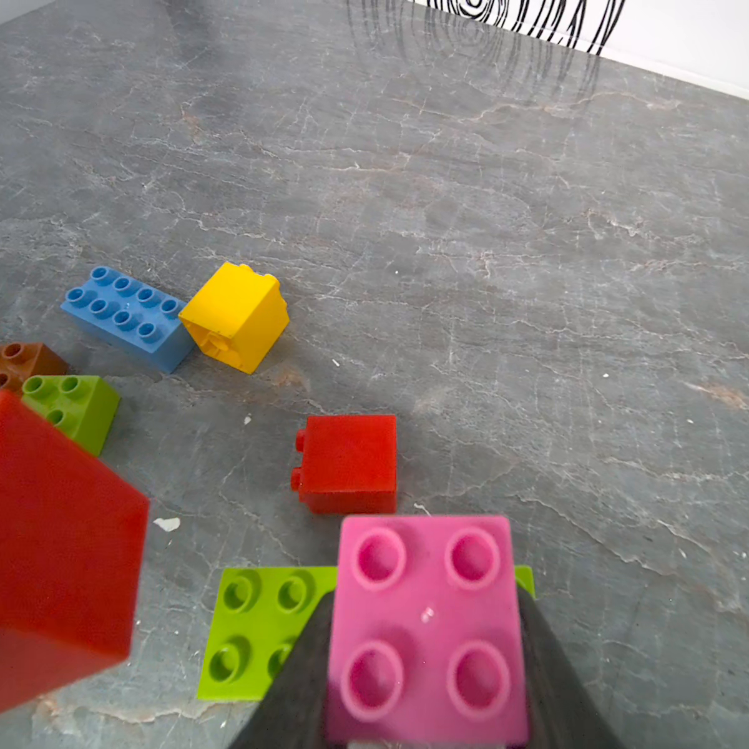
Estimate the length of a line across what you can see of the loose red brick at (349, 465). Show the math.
Physical size ≈ 4.0 cm
Edges: (299, 465), (397, 465)
Size in the image = 397 − 299 = 98 px
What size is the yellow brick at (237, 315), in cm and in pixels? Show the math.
Physical size ≈ 5.2 cm
Edges: (207, 355), (268, 274)
Size in the image = √((268 − 207)² + (355 − 274)²) = 101 px
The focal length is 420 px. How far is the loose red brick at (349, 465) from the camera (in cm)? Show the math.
Depth = focal length × physical size / size in the image = 420 × 4.0 / 98 = 17.1 cm
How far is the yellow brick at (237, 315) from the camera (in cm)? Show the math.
Depth = focal length × physical size / size in the image = 420 × 5.2 / 101 = 21.6 cm
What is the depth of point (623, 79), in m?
0.396
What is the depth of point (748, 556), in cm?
18.9
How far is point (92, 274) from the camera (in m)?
0.227
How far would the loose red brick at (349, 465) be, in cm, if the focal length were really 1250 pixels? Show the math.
Depth = focal length × physical size / size in the image = 1250 × 4.0 / 98 = 51.0 cm
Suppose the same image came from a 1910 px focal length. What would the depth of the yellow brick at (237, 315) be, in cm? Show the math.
Depth = focal length × physical size / size in the image = 1910 × 5.2 / 101 = 98.3 cm
